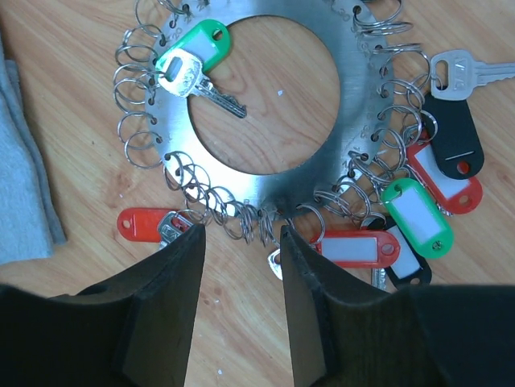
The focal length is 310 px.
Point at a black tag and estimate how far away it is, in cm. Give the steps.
Location: (456, 145)
Endpoints: (442, 100), (466, 178)
Size in the image = √((466 - 442)² + (178 - 100)²) = 82 px
Actual size ≈ 4.2 cm
Distance from the camera = focal length × actual size / size in the image = 310 × 4.2 / 82 = 15.9 cm
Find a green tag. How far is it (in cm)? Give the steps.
Location: (408, 201)
Endpoints: (394, 181), (443, 255)
Size in the image = √((443 - 394)² + (255 - 181)²) = 89 px
Actual size ≈ 4.9 cm
Distance from the camera = focal length × actual size / size in the image = 310 × 4.9 / 89 = 17.1 cm
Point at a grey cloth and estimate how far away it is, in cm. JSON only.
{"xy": [30, 229], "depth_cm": 20.2}
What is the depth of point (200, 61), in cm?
17.4
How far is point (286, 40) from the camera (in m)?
0.17
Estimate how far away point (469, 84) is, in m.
0.16
